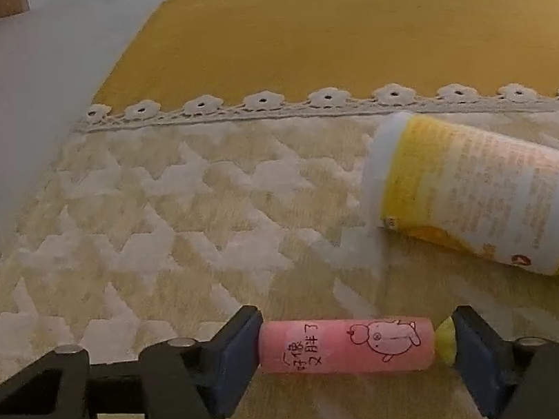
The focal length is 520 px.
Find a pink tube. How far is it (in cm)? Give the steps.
Location: (394, 342)
Edges: (346, 320), (347, 373)
Apparent size = sqrt((347 - 346)**2 + (373 - 320)**2) = 53 px
Real size ~ 1.5 cm
Distance from the camera = focal length * real size / apparent size = 520 * 1.5 / 53 = 14.7 cm
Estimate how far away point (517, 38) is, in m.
0.323
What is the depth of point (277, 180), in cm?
22.5
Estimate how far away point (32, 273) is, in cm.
18.6
